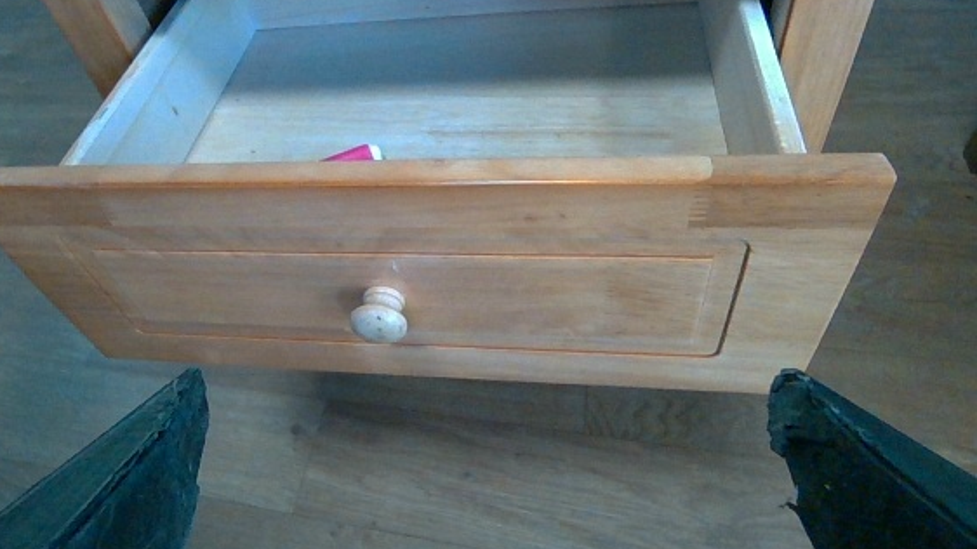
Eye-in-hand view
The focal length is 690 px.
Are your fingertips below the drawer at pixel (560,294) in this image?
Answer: Yes.
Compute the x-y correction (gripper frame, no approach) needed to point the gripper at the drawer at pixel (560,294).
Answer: Right 4.9 centimeters / down 9.5 centimeters.
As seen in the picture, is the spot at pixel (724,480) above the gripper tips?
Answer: No.
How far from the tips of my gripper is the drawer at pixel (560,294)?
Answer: 19.1 centimeters.
